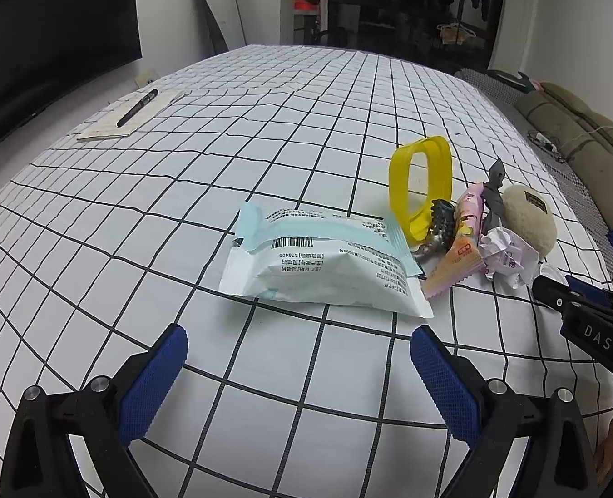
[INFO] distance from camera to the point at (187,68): 58.0 centimeters.
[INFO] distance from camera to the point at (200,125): 30.7 centimeters.
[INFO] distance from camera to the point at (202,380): 12.2 centimeters.
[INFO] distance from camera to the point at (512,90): 184.4 centimeters.
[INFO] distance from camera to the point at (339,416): 11.5 centimeters.
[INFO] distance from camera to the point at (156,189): 21.9 centimeters.
